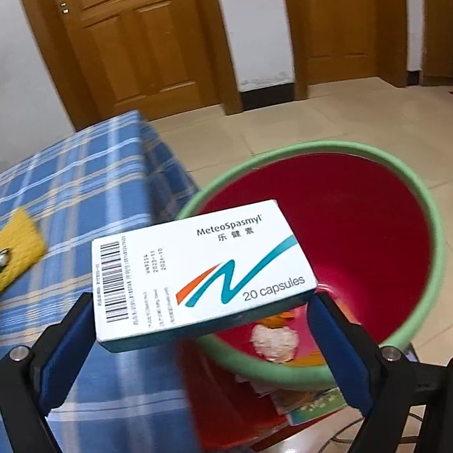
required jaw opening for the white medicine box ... 2.0 inches.
